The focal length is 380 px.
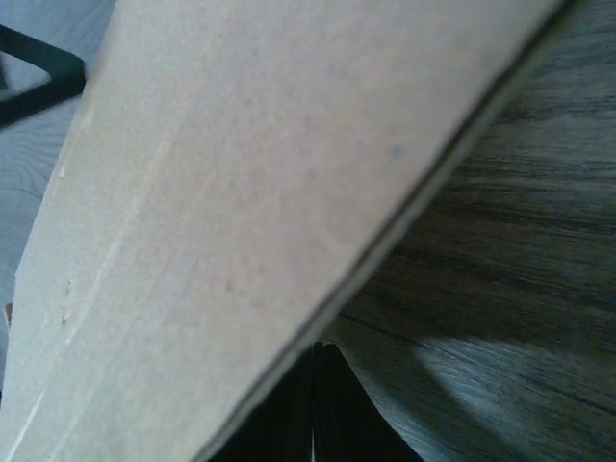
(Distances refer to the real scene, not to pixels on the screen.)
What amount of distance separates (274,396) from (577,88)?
3.51 inches

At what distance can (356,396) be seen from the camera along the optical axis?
2.61 inches

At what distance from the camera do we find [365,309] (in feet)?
0.36

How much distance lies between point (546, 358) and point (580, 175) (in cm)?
4.0

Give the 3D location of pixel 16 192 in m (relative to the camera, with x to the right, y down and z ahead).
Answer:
(-0.285, -0.038, 0.365)

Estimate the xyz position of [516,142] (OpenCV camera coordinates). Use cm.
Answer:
(4.9, -2.1, 8.7)

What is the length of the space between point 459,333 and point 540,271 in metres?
0.02

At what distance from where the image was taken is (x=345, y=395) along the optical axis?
6.8 centimetres

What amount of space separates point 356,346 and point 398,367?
0.55 inches

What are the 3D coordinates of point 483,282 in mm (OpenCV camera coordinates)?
(42, 12, 89)

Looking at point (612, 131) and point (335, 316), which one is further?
point (335, 316)

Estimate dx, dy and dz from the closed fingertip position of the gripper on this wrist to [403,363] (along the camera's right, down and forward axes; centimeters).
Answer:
(2.4, 0.1, 0.5)

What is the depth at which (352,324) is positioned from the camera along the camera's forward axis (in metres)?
0.11

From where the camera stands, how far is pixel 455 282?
9.3 cm

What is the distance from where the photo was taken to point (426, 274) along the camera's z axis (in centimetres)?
9.8

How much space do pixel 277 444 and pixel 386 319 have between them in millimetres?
54

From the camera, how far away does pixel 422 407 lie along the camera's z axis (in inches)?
3.77

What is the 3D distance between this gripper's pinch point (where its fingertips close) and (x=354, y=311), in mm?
23

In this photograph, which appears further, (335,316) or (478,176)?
(335,316)

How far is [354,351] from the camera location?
0.11 m

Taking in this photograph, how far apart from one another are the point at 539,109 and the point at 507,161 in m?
0.01

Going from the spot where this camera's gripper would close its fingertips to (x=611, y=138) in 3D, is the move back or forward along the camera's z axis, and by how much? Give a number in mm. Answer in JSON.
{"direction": "back", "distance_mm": 19}

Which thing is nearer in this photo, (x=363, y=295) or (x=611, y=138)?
(x=611, y=138)

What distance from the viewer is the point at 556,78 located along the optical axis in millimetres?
83

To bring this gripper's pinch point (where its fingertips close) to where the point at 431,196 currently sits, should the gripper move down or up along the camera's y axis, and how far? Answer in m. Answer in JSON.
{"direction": "up", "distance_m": 0.043}
